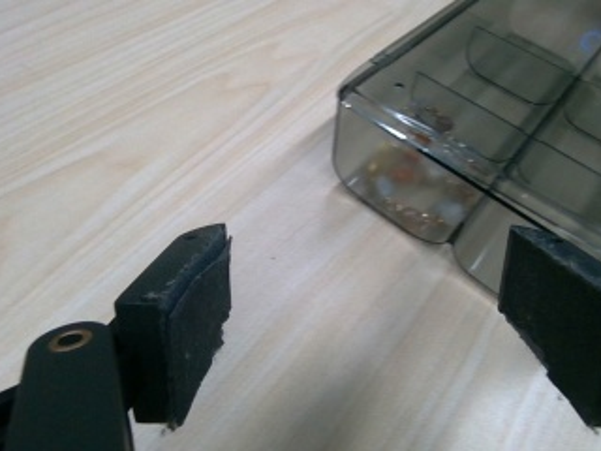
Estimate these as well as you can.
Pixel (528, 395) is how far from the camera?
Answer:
Pixel (528, 395) sits 14 cm from the camera.
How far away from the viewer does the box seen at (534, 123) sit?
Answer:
Along the camera's viewing axis, the box seen at (534, 123) is 21 cm out.
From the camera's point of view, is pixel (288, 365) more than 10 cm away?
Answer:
Yes
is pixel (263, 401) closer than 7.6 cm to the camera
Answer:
No
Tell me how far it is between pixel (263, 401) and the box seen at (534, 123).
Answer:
The real-world distance between pixel (263, 401) and the box seen at (534, 123) is approximately 20 cm.
